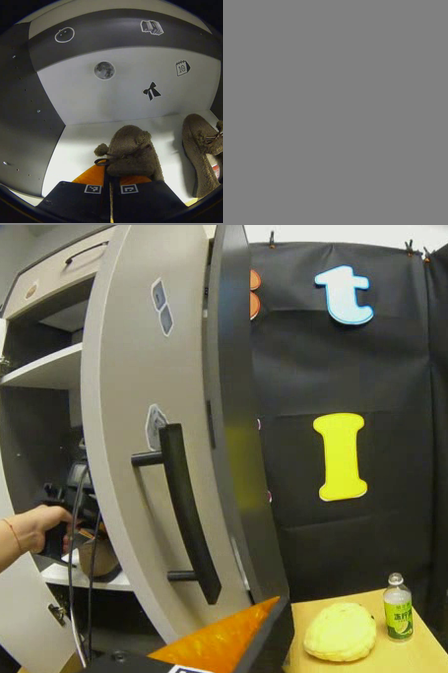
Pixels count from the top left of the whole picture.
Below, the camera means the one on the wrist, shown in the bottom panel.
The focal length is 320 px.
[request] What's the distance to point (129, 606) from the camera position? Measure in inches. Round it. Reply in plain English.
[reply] From the lens, point (129, 606) is about 30 inches away.
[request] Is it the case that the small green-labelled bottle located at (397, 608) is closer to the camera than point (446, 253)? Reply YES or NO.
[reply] YES
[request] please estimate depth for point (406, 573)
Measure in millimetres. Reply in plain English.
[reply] Seen from the camera, point (406, 573) lies at a depth of 1010 millimetres.
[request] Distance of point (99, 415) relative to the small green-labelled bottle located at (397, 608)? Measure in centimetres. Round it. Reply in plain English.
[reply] Point (99, 415) lies at a distance from the small green-labelled bottle located at (397, 608) of about 69 centimetres.
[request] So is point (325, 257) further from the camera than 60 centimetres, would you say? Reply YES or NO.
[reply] YES
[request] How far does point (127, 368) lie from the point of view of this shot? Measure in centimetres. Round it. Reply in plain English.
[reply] Point (127, 368) lies at roughly 22 centimetres from the camera.
